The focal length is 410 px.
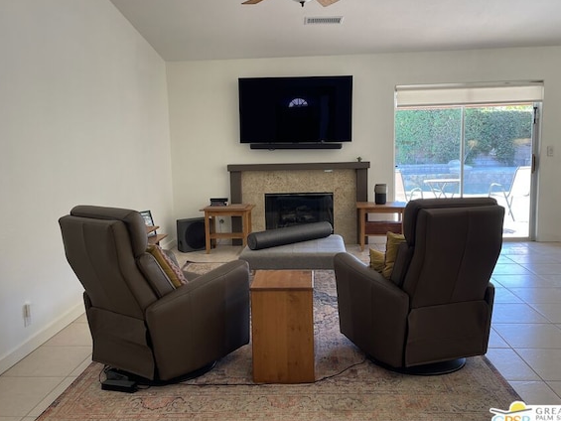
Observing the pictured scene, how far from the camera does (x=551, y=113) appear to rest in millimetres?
5489

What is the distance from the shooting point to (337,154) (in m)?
5.72

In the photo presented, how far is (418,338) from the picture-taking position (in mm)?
2234

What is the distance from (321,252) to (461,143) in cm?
331

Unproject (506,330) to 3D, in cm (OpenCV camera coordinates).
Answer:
(160, 84, 293)

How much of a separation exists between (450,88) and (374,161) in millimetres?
1401

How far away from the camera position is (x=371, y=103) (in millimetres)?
5609

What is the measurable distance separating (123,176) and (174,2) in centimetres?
177

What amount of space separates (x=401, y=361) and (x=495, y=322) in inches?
48.5

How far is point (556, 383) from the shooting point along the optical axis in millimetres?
2244

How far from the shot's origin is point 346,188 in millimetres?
5773

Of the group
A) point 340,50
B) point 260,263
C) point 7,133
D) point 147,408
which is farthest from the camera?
point 340,50

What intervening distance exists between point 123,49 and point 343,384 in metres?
3.81

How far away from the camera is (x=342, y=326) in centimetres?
270

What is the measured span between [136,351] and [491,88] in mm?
5482

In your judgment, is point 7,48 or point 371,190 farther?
point 371,190

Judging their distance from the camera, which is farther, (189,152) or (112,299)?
(189,152)

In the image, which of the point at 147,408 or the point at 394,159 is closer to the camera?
the point at 147,408

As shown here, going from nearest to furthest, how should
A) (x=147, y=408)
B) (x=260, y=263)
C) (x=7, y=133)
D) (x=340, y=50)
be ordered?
(x=147, y=408) < (x=7, y=133) < (x=260, y=263) < (x=340, y=50)

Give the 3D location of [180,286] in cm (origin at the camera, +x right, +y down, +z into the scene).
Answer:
(-56, 42, 229)

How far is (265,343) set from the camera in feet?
7.33

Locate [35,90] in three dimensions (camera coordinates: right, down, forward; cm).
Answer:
(-168, -82, 276)

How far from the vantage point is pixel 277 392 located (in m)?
2.18
